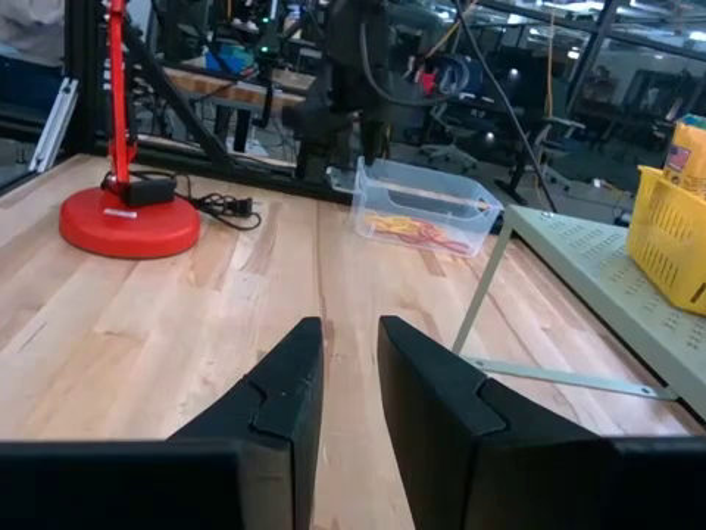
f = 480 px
> Guess how far point (72,293) is from the lens. Give it in meters.
0.394
> From where this photo was taken, how far away is point (416,342)? Give it in meters.
0.092
> What distance is there between point (575,94) and point (422,267)? Give it in meters.
4.437
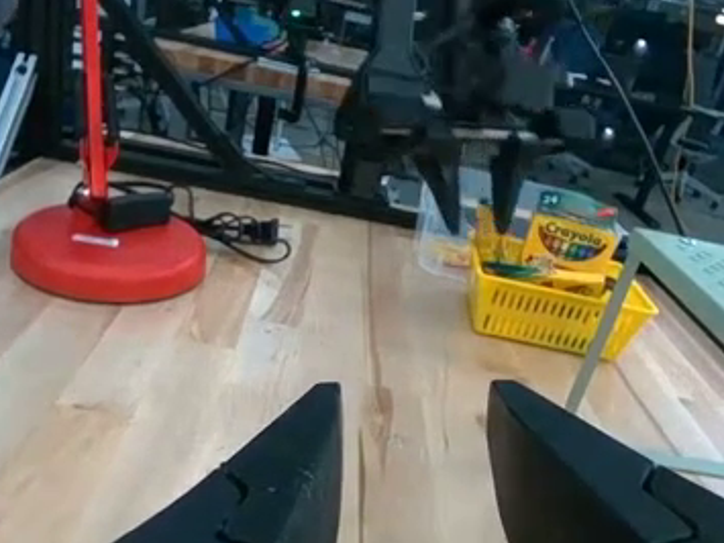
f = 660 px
> Guess how far point (306,386) is from the lens. Give it in meters.
0.440
> From where this photo was taken, how far away is point (102,47)? Give it in meters.
0.570
> What distance is there between point (190,441) and point (102,47)? Give it in meters.
0.369
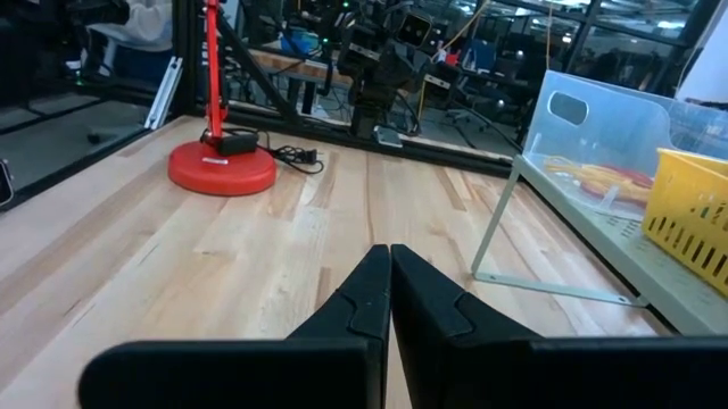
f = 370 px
> Guess how far point (212,34) is from the lens. Give it in meters.
0.534
> From where this photo was taken, how far away is point (353,58)? Give it in meters.
0.583
> What distance is there between point (526,32) and point (484,213)? Give it in meters.
4.176
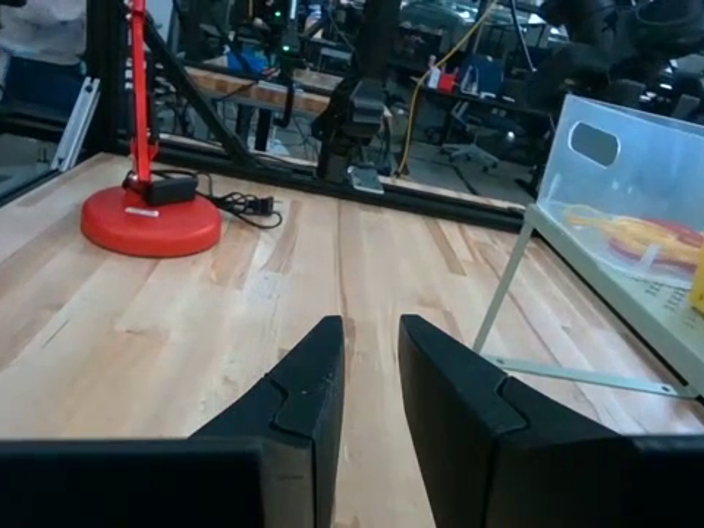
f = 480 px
> Guess how far point (445,475) is from the lens. Give it in meters.
0.080
> From where this photo was taken, how far away is point (137,483)? Give it in meters.
0.034
> What distance is there between point (138,99) and point (660,258)? Give it in meters.
0.502
